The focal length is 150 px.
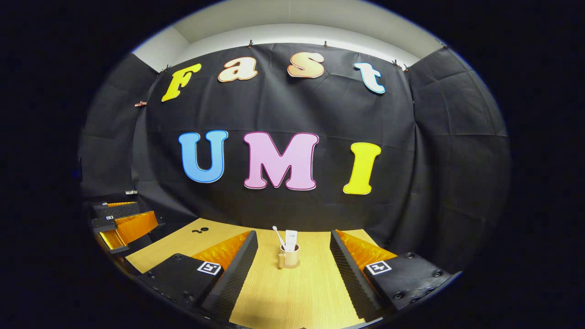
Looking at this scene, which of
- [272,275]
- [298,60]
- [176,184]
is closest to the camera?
[272,275]

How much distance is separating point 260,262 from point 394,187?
85.4 cm

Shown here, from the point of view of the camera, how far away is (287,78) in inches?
25.57

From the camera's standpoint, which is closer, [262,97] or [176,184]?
[262,97]

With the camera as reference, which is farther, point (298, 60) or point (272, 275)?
point (298, 60)

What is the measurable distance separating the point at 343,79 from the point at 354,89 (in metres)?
0.096

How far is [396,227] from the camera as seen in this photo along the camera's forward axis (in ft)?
2.277

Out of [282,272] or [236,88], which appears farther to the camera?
[236,88]

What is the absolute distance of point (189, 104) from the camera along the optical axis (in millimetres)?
624

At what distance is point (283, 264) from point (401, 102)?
1.212 m

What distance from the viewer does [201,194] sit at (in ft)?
2.496

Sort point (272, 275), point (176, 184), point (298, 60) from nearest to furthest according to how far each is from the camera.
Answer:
point (272, 275) < point (298, 60) < point (176, 184)

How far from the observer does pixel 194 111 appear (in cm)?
63.6

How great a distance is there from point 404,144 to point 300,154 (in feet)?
2.129

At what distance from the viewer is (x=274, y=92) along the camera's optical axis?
0.657 m

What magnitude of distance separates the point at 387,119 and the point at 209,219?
1.352m

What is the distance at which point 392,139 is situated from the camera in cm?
69.1

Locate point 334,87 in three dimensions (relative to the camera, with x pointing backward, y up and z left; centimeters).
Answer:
(-65.5, 49.6, -22.4)

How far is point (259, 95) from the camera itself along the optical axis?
0.658 m

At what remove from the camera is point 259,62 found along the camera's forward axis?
2.045ft

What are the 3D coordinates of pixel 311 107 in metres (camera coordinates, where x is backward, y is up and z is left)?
(-0.674, 0.345, -0.094)

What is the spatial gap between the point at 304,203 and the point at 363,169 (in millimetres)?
373

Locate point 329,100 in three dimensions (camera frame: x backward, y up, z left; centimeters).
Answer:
(-66.6, 39.8, -18.9)
